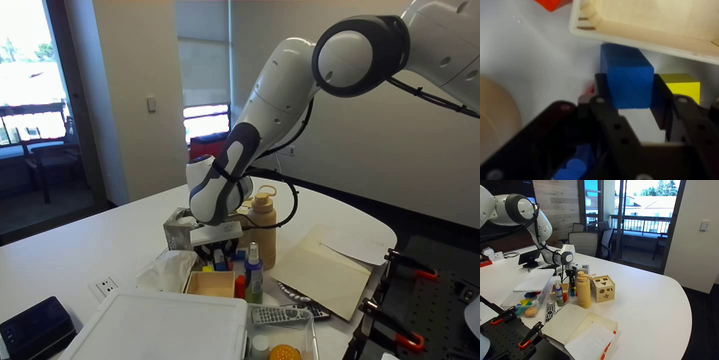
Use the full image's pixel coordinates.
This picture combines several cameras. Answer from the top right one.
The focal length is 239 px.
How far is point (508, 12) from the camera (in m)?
0.203
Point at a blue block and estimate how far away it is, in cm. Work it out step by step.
Pixel: (630, 92)
Edges: (606, 76), (653, 76)
Size in the image = 653 − 606 = 47 px
True size ≈ 3.0 cm
Depth = focal length × true size / size in the image = 239 × 3.0 / 47 = 15.3 cm
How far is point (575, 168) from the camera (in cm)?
20.9
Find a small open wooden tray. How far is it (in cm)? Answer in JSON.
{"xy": [665, 49], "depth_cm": 14.4}
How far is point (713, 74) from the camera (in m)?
0.205
